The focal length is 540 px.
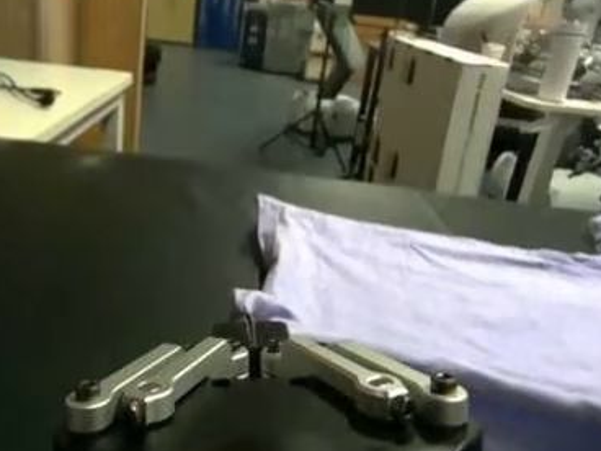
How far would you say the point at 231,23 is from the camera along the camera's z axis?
23.400 feet

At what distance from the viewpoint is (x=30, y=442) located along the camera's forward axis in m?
0.26

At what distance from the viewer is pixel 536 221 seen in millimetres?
649

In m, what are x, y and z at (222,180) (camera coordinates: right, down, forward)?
(-0.092, -0.052, 0.617)

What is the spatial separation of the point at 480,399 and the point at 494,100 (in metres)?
1.15

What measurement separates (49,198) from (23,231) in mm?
72

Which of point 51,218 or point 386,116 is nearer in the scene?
point 51,218

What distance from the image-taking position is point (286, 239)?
1.556 ft

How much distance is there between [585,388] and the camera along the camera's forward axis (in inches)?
13.93

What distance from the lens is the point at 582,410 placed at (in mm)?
324

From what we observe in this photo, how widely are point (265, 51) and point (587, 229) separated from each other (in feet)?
19.88

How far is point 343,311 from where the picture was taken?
401 millimetres

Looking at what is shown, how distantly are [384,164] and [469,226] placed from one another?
1286 mm

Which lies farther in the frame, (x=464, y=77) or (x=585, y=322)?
(x=464, y=77)

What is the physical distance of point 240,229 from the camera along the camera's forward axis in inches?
20.09

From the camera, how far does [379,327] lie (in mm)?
390

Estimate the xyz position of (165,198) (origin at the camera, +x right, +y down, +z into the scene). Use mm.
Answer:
(-141, -28, 547)

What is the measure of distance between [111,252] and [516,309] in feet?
1.08

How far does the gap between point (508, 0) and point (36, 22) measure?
76.86 inches

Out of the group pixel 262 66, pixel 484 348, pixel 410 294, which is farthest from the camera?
pixel 262 66

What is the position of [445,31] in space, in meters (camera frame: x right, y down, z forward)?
(0.716, -0.974, 2.767)

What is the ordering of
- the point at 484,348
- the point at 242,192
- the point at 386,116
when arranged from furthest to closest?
the point at 386,116, the point at 242,192, the point at 484,348

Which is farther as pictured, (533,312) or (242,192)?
(242,192)
